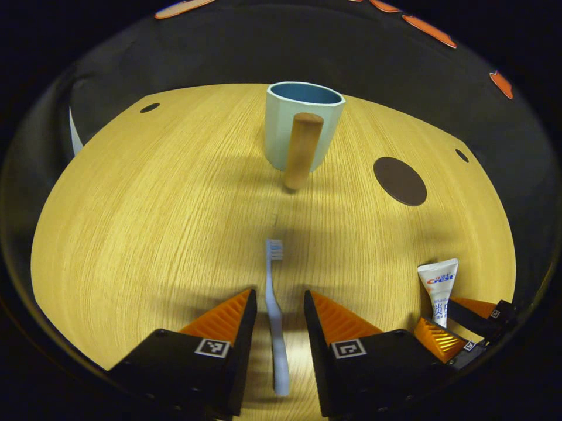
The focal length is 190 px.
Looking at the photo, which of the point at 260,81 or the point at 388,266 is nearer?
the point at 388,266

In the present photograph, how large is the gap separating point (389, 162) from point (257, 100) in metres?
0.287

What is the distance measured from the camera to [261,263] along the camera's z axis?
16.3cm

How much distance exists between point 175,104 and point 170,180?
0.288m

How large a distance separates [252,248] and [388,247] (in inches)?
5.65

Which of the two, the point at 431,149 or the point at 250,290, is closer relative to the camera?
the point at 250,290

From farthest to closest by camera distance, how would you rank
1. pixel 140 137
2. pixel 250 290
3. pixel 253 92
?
pixel 253 92 → pixel 140 137 → pixel 250 290

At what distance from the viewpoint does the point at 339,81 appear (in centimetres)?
33.2

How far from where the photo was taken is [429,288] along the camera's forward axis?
137 millimetres

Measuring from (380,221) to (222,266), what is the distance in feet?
0.579

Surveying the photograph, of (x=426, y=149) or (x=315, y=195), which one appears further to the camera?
(x=426, y=149)

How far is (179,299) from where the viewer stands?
0.453ft

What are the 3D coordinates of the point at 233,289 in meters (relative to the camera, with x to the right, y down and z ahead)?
(-0.042, 0.080, 0.149)

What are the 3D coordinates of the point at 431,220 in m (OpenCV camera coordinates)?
(0.208, 0.015, 0.197)

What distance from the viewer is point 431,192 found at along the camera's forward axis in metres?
0.224

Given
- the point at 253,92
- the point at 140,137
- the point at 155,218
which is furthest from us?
the point at 253,92

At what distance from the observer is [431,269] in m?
0.150

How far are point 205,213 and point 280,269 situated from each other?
100 mm

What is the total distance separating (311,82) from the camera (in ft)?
1.154

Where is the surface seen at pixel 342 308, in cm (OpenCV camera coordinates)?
(4.3, 7.6, 10.7)

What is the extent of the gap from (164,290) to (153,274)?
0.077ft

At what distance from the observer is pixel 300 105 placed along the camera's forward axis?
0.140 m

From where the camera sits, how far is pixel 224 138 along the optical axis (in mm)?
250
